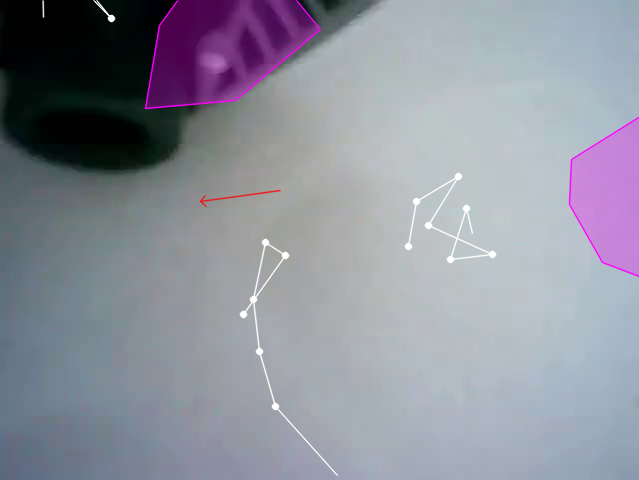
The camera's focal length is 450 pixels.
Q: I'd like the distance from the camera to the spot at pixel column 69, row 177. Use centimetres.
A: About 14 cm
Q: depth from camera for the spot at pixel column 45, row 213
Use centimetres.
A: About 15 cm
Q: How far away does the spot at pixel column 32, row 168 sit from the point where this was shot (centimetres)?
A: About 14 cm
